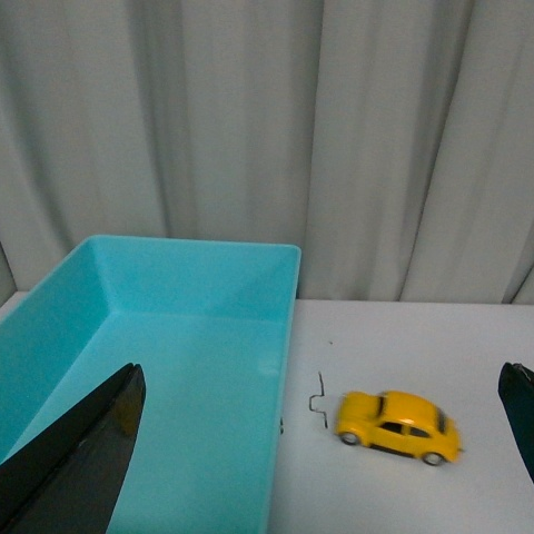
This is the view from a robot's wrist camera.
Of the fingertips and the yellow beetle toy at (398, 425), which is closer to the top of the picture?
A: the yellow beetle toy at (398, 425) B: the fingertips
B
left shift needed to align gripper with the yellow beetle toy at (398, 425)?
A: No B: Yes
A
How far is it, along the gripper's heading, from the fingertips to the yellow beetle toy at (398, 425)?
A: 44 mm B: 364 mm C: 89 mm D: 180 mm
D
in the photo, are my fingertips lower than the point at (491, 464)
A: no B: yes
A
